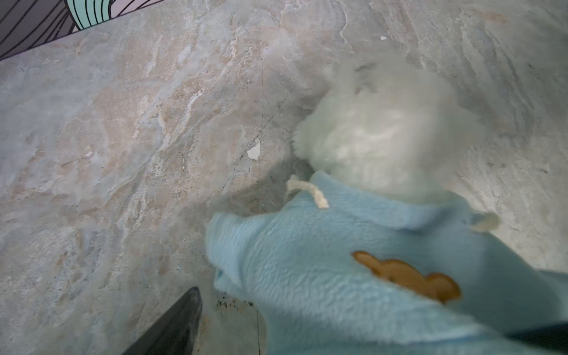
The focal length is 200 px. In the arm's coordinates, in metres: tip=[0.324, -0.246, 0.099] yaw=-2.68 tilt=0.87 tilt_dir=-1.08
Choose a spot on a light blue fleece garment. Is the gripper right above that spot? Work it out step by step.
Light blue fleece garment: pixel (281, 258)
Going straight down, the gripper lands at: (278, 297)
Gap right in the image: about 0.002 m
Gap up in the image: about 0.016 m
Image right, in the arm's axes = (cos(yaw), sin(yaw)) = (cos(-2.68), sin(-2.68)) = (-0.895, -0.445)
Image up, in the arm's axes = (-sin(yaw), cos(yaw)) = (0.445, -0.895)
Move = gap right * image right + gap up * image up = 0.002 * (-0.895, -0.445) + 0.016 * (0.445, -0.895) = (0.005, -0.015) m
Target = tip + move = (0.324, -0.246) + (0.005, -0.015) = (0.329, -0.261) m
Length of the move = sqrt(0.005^2 + (-0.015)^2) = 0.016 m
Lined up (within 0.02 m)? 0.016 < 0.02, so yes
